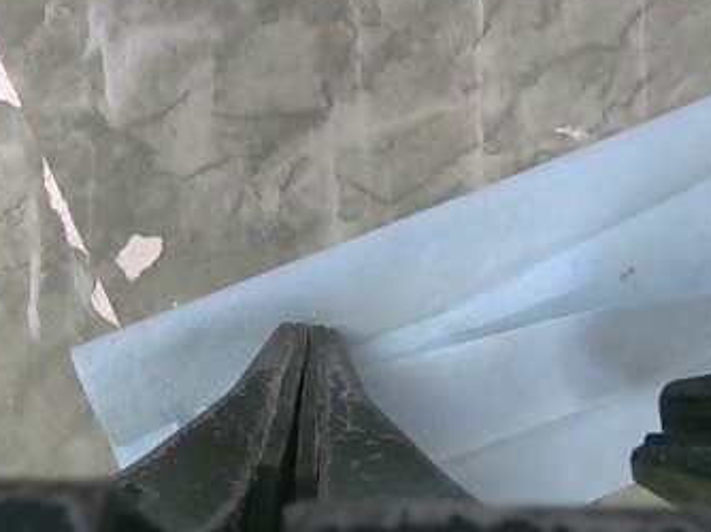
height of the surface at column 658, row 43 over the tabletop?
0.0 in.

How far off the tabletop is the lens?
6.1 in.

